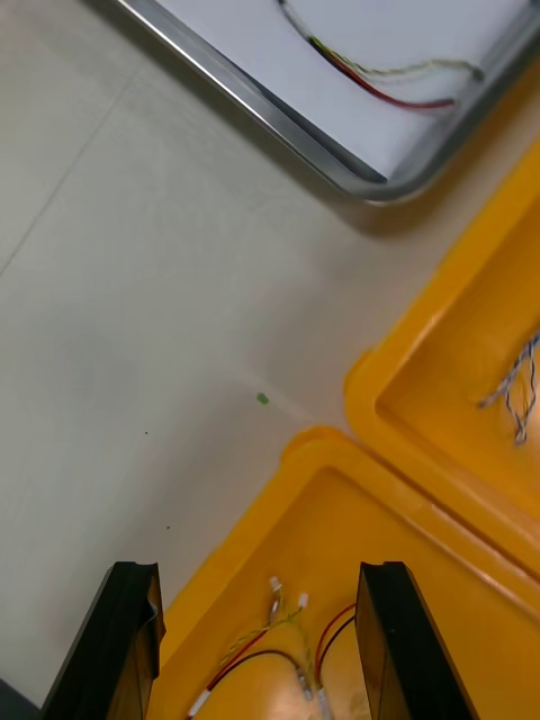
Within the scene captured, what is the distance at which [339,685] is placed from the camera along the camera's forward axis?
0.30 meters

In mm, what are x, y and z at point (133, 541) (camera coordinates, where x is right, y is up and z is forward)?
(-88, -126, 305)

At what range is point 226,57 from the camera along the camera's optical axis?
28.0 cm

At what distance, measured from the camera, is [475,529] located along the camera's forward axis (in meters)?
0.23

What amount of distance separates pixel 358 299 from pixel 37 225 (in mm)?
215

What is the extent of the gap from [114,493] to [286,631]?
0.495 ft

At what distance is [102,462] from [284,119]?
25.4 cm

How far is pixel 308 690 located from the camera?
0.30 m

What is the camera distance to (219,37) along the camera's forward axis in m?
0.28

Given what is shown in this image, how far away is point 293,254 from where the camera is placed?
285 mm

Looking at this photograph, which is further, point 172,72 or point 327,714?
point 327,714

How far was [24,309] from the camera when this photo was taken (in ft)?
0.97

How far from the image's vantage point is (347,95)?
0.909ft

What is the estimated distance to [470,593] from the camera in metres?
0.29

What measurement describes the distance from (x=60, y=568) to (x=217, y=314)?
21.3 centimetres

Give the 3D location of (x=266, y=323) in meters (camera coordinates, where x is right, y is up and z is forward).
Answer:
(0.004, 0.023, 0.288)

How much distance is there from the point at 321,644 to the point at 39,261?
1.048 feet

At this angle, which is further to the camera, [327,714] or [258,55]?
[327,714]

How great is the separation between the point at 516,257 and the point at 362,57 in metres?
0.16

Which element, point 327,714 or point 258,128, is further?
point 327,714

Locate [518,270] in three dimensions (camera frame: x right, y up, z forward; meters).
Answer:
(0.161, 0.056, 0.276)
